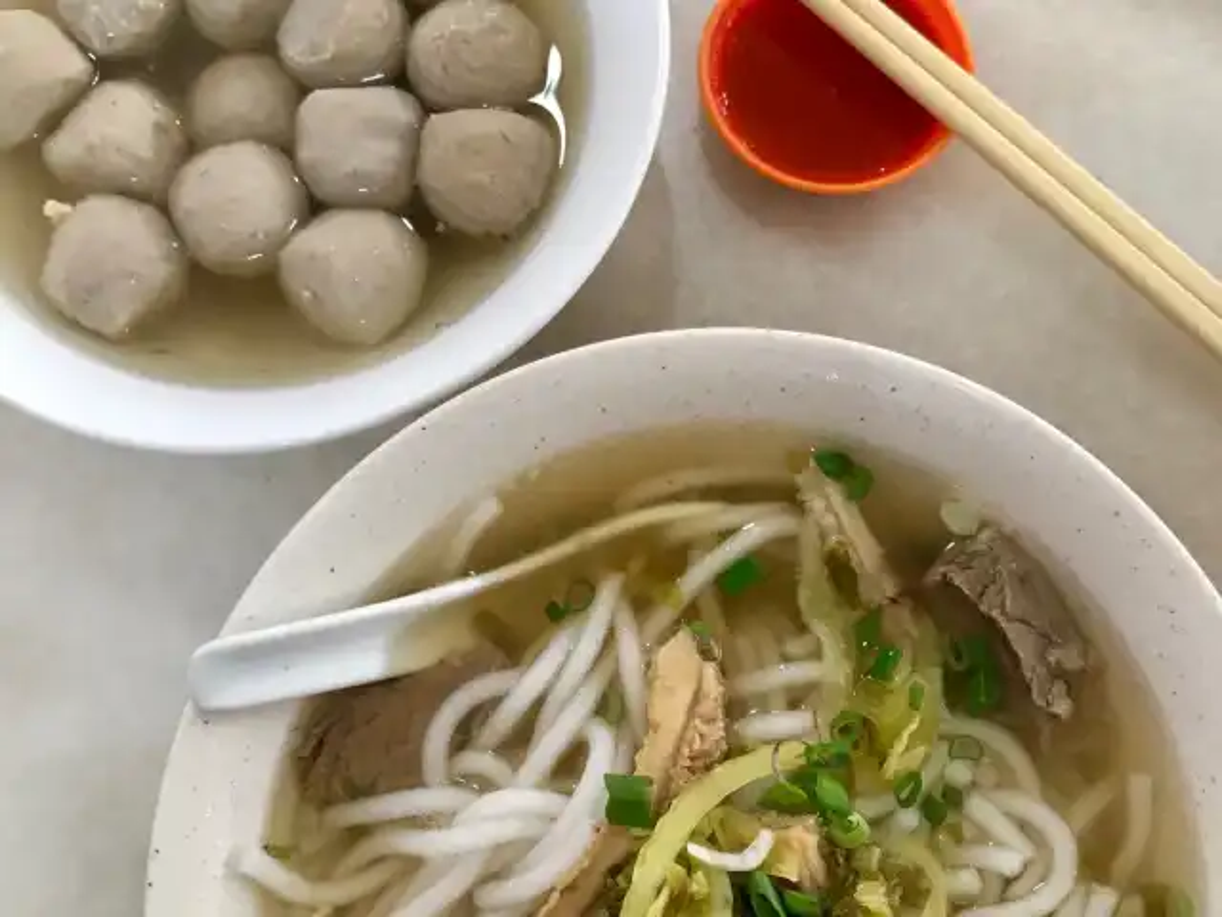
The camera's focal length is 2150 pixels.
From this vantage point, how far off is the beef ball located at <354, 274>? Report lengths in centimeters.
Looks like 41.6 cm.
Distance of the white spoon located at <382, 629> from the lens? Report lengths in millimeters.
Its depth is about 413 mm.
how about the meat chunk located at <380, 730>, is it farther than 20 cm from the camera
Yes
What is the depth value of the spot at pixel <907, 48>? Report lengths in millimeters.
424 mm or so.
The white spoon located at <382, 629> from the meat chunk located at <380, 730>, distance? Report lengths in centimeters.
About 2.4 cm, straight-line.
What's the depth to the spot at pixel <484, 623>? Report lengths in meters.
0.433 m from the camera.
